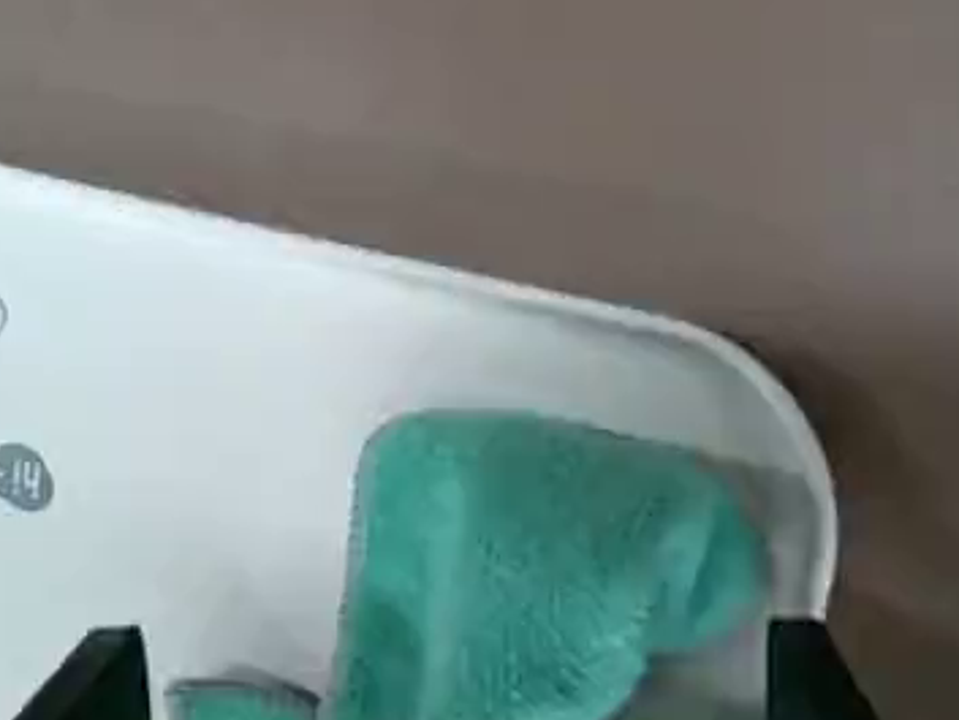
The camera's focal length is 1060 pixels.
**Question:** how much do we shift the wrist sideways to center the fingers on the green cloth at (531, 555)
Say it as you would aloud.
**Answer:** right one centimetre

